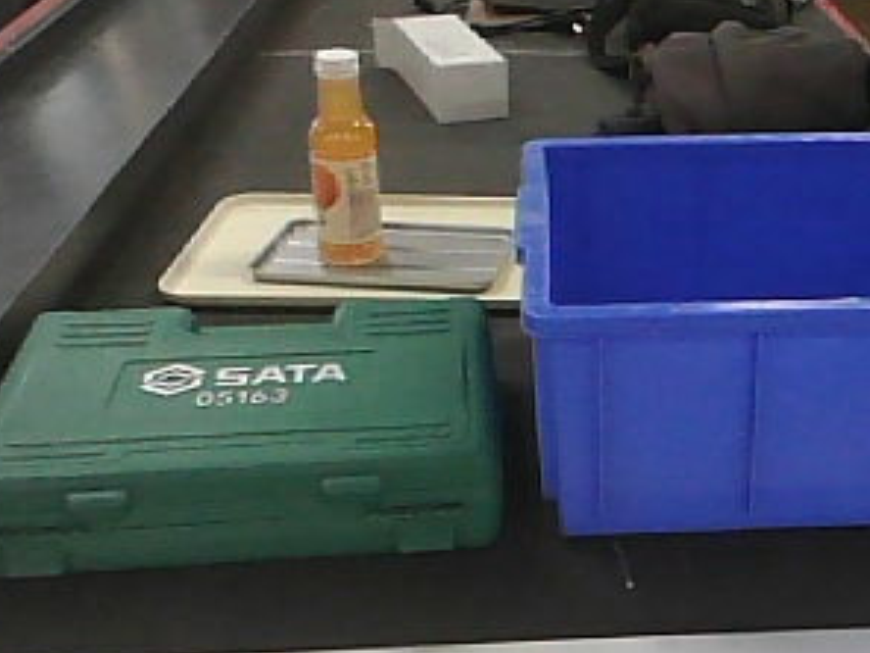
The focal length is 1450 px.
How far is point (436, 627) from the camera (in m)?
0.936
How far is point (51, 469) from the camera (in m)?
0.926
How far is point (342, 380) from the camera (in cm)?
101.8
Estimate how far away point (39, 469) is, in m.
0.927
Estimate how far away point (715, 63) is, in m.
1.636
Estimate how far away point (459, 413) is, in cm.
97.9
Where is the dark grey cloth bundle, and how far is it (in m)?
(733, 75), 1.609 m
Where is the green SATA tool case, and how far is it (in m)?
(116, 436), 0.953 m
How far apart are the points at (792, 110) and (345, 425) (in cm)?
80.0
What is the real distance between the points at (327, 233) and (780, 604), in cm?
63.2
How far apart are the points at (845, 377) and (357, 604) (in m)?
0.346
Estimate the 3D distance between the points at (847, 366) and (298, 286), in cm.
60.0
